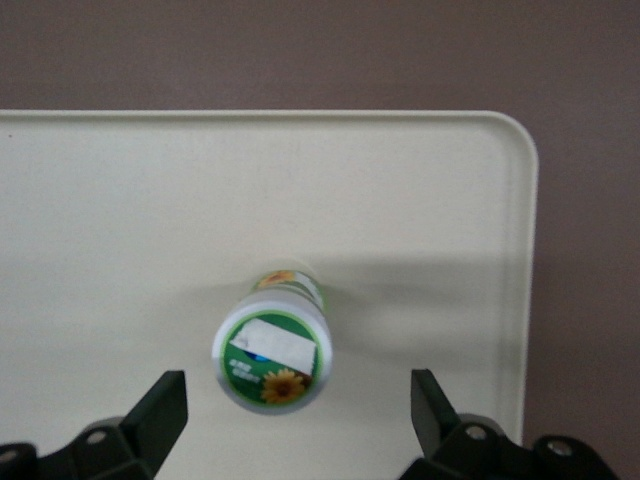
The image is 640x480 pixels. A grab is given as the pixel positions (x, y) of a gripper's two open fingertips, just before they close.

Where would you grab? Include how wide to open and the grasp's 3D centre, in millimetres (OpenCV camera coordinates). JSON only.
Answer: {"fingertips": [[204, 314], [350, 353]], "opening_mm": 71, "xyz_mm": [-22, 44, 180]}

